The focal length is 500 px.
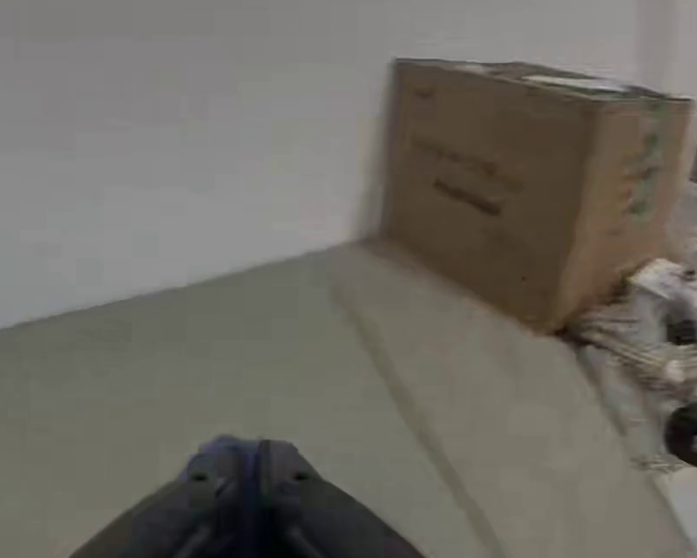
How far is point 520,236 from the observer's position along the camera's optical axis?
3.390 feet

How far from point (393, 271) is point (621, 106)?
0.697 metres

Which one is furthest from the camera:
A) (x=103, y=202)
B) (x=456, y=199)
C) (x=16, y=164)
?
(x=456, y=199)

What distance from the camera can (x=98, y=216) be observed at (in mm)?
958

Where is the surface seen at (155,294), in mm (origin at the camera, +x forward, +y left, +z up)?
(1118, 456, -41)

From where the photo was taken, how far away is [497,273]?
1118 mm

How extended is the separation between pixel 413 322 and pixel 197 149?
61.2 centimetres

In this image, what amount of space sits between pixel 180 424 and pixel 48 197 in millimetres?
542

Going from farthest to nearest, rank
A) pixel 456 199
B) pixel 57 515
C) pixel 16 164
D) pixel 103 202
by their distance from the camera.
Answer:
pixel 456 199, pixel 103 202, pixel 16 164, pixel 57 515

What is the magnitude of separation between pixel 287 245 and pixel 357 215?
0.222m

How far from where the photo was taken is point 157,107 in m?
0.932

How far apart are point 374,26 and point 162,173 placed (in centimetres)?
64.0

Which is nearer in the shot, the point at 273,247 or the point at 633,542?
the point at 633,542

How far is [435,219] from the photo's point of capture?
1251mm

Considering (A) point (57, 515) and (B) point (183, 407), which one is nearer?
(A) point (57, 515)

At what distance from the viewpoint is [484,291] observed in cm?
116.3

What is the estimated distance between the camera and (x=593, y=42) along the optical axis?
165.0 cm

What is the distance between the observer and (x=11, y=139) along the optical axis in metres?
0.785

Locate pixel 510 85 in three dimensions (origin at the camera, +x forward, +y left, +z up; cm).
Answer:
(94.9, -34.8, 38.4)

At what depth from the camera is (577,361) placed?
38.82 inches

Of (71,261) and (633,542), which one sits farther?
(71,261)

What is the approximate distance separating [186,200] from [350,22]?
58.8 centimetres

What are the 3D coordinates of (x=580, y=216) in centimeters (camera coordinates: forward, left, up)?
(90.0, -45.2, 10.9)
